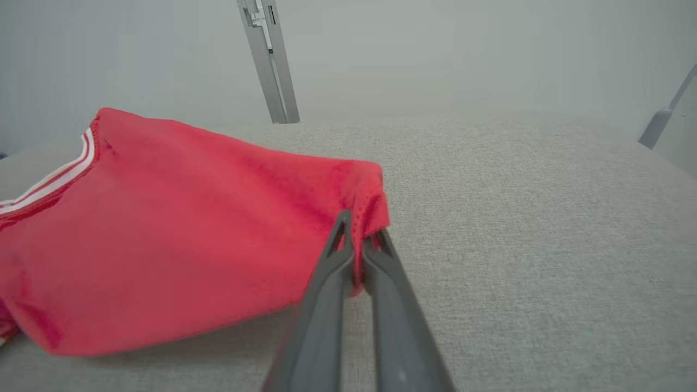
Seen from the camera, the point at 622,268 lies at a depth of 0.18 meters.
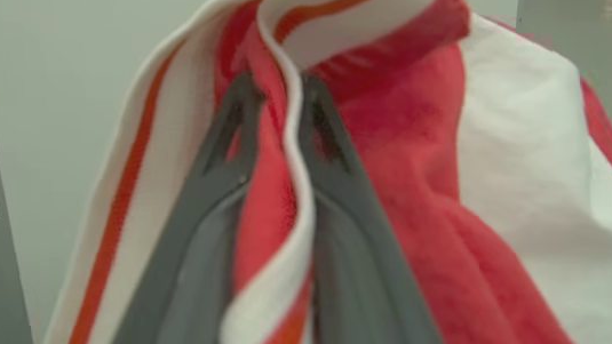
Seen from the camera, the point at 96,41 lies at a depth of 0.52 meters.
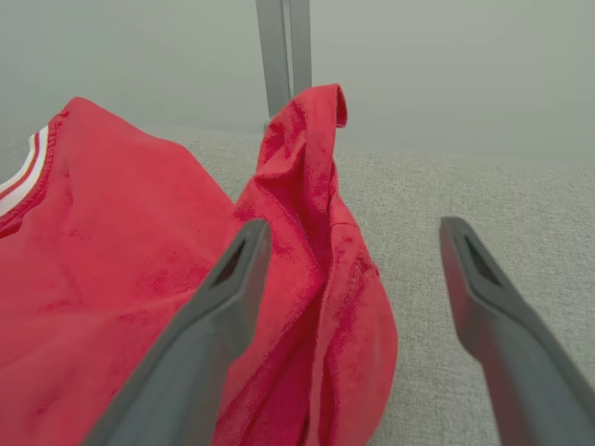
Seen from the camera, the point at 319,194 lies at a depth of 0.15 meters.
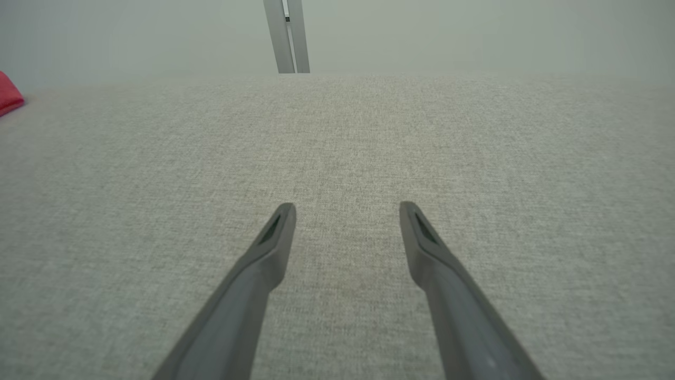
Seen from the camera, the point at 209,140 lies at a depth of 0.19 meters.
